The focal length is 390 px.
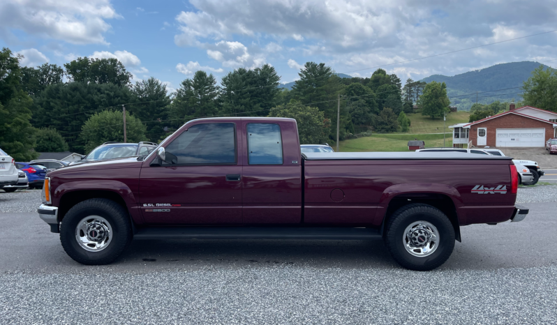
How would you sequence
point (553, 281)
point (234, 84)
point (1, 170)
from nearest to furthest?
point (553, 281), point (1, 170), point (234, 84)

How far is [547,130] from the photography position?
49750mm

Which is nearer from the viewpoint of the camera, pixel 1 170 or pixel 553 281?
pixel 553 281

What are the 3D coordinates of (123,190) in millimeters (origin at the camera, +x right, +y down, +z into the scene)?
(-1975, 352, 5012)

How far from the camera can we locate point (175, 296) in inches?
161

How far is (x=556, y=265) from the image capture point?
527 centimetres

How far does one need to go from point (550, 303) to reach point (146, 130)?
74.9 meters

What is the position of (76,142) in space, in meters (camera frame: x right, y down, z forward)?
(-38.63, -3.80, 75.00)

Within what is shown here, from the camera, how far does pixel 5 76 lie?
32375mm

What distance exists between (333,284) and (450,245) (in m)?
1.64

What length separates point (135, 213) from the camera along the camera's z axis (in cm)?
507

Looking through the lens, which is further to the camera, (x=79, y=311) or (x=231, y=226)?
(x=231, y=226)

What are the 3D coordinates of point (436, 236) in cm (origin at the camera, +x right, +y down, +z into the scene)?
(202, 94, 501)

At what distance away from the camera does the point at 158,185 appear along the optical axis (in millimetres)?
5012

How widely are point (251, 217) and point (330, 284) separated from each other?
1.30 m

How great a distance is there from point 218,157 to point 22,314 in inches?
104

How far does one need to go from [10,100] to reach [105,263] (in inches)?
1345

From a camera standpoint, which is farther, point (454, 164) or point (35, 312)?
point (454, 164)

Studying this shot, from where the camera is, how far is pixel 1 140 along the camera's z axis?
31.7 meters

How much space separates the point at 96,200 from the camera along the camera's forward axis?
5.09 m

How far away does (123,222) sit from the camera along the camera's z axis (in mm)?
5051

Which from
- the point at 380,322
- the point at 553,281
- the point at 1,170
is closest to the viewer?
the point at 380,322

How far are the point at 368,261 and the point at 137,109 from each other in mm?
76355
